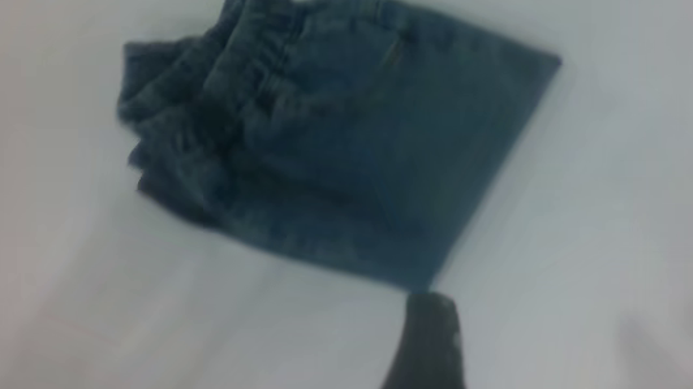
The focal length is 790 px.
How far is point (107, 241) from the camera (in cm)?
65.0
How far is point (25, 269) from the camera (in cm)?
66.6
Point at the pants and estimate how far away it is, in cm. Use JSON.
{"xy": [344, 141], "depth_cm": 57.6}
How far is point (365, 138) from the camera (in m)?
0.572
